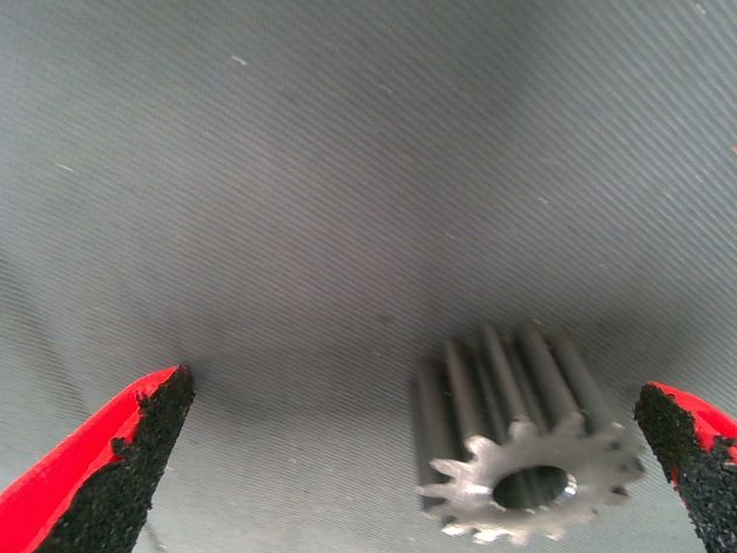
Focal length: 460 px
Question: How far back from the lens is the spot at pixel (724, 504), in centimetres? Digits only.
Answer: 7.0

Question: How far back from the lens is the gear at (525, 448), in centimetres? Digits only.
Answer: 7.0

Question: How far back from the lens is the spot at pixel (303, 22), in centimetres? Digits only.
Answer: 6.2

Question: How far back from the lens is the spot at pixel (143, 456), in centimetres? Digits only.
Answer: 7.4

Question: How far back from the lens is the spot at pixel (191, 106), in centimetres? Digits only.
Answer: 6.7

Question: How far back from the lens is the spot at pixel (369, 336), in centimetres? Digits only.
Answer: 9.2

